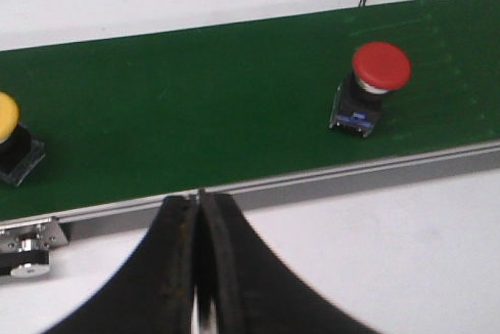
Width of the red button greater than 0.9 inches? Yes or no?
Answer: yes
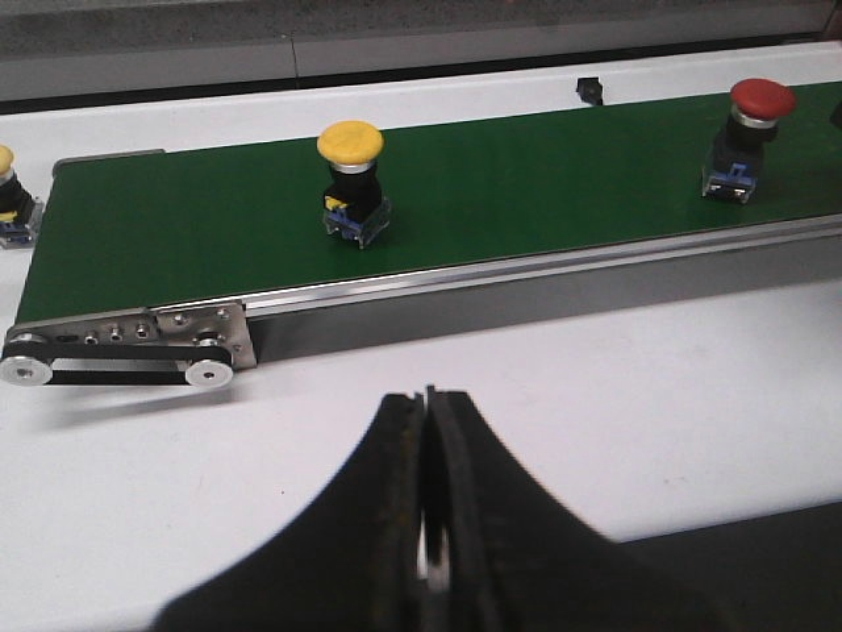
Width of the yellow button at pixel x=349, y=141 greater than 1 inch? Yes or no?
Answer: yes
